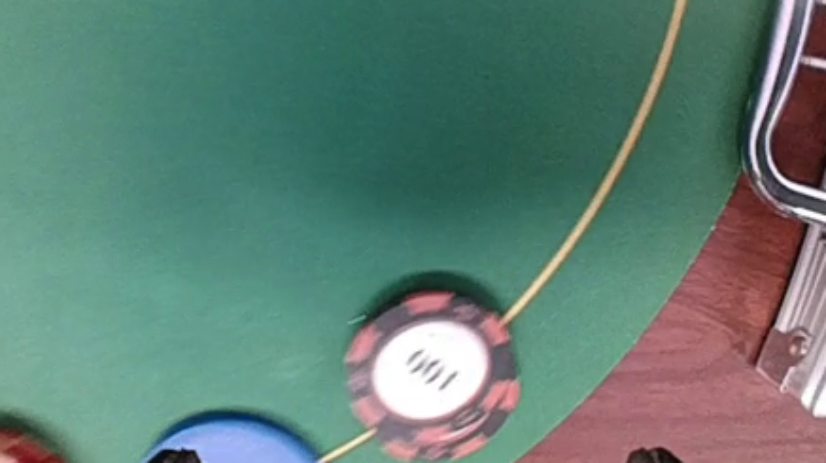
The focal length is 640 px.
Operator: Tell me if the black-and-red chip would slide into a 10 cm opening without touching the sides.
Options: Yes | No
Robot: Yes
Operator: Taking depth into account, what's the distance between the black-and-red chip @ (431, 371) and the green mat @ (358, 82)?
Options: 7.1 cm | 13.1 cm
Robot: 7.1 cm
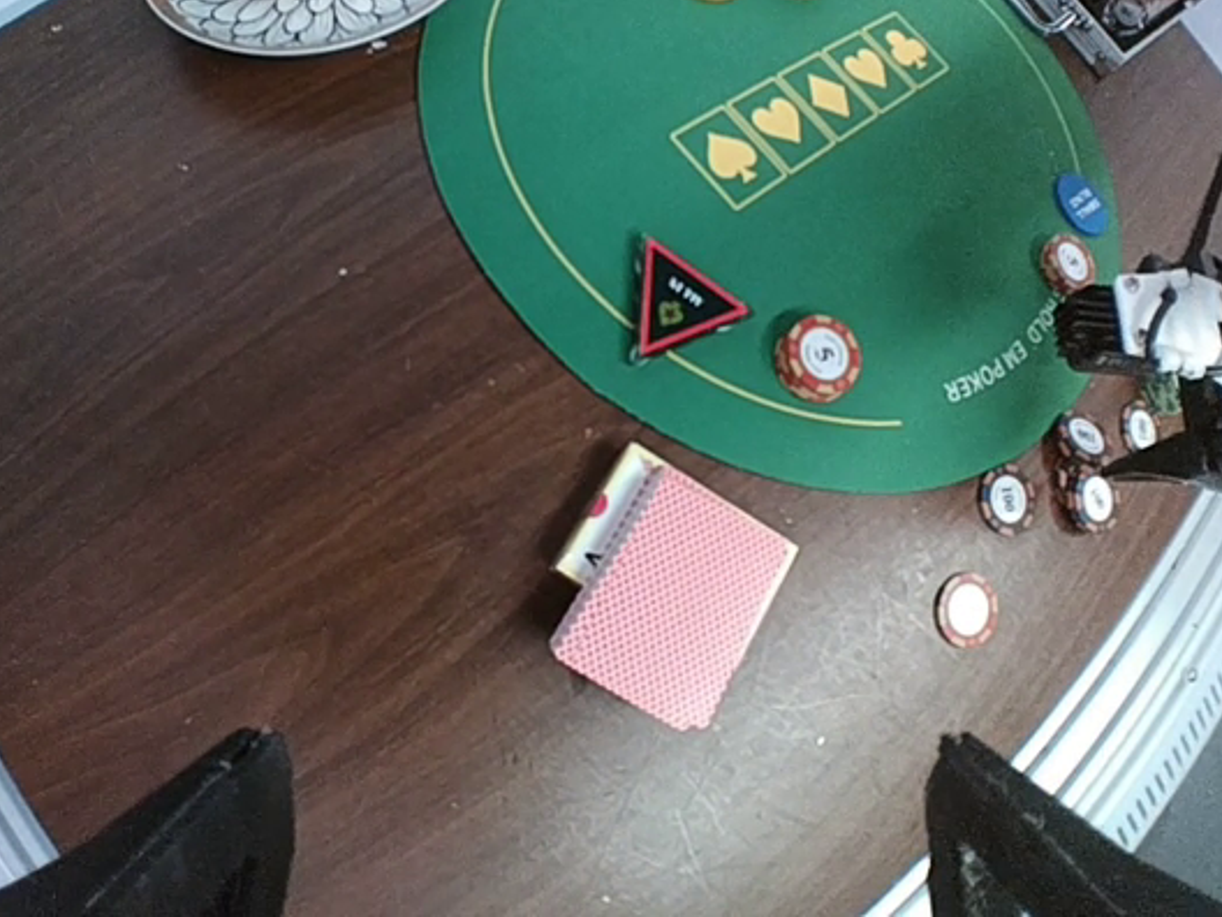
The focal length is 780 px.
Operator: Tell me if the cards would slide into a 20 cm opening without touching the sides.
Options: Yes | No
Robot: Yes
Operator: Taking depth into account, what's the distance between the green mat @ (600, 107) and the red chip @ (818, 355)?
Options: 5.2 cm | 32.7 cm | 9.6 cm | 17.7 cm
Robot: 17.7 cm
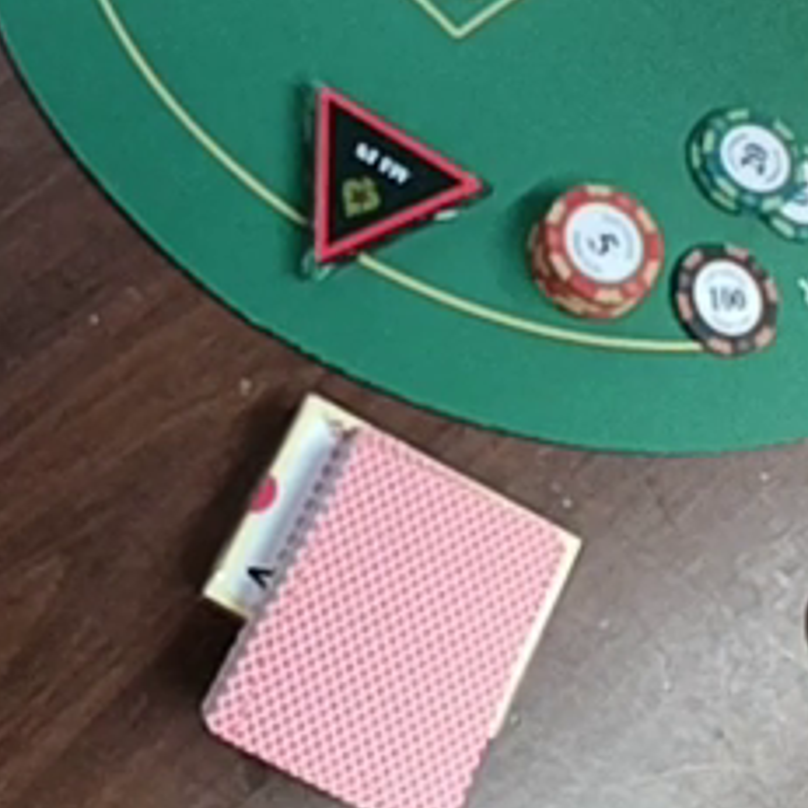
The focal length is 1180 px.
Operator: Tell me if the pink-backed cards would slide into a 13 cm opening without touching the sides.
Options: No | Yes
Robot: Yes
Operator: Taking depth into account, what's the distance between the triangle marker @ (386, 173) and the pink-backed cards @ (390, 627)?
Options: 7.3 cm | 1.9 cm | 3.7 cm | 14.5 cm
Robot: 14.5 cm
